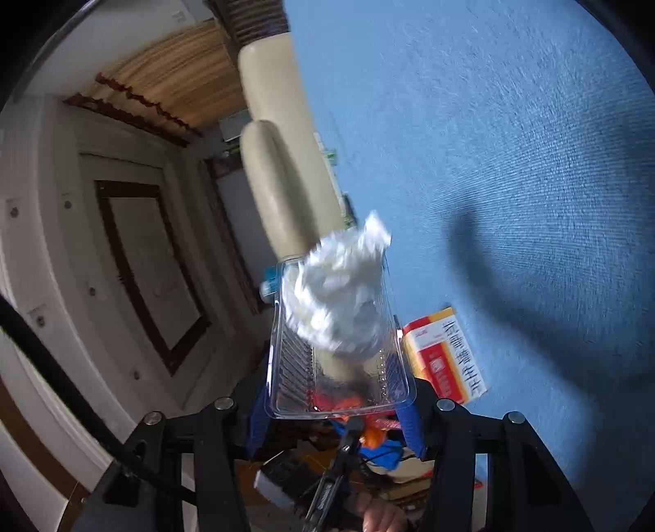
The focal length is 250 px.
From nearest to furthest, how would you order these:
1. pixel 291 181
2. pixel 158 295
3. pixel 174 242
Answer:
pixel 291 181, pixel 158 295, pixel 174 242

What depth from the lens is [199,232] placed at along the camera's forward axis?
409.2 centimetres

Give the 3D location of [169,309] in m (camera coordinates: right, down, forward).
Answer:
(-2.286, 0.289, 3.003)

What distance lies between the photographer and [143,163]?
275.9cm

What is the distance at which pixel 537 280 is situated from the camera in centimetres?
7.2

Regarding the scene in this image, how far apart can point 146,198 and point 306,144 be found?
3695 mm

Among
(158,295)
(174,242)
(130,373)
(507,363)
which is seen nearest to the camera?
(507,363)

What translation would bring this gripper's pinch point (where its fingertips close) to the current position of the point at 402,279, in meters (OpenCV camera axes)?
(0.078, -0.047, 0.145)

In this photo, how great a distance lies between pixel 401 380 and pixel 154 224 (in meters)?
4.159

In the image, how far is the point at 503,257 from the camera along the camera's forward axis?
0.090 m

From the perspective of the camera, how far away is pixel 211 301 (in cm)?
417.7

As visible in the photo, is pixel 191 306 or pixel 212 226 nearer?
pixel 191 306

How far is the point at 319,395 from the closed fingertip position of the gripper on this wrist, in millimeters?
34

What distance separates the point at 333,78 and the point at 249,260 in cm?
478.3

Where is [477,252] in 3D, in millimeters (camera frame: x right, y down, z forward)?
(74, -18, 112)

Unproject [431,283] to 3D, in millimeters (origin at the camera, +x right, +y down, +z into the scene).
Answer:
(80, -4, 191)

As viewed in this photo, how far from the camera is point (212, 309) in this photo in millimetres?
4207

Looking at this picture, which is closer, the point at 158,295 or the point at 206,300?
the point at 158,295

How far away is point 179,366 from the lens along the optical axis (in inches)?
108.82

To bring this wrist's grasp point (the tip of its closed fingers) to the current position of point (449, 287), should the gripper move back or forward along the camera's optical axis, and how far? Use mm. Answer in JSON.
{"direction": "forward", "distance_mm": 29}

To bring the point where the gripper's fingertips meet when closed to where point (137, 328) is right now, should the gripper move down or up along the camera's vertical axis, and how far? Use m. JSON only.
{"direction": "down", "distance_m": 0.429}

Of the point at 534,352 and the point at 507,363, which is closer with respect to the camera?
the point at 534,352

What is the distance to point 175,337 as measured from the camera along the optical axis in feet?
9.597

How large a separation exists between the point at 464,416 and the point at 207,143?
17.803 feet

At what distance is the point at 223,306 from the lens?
425.6 centimetres

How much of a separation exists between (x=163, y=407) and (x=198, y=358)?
1149 mm

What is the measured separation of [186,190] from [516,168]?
5.070 meters
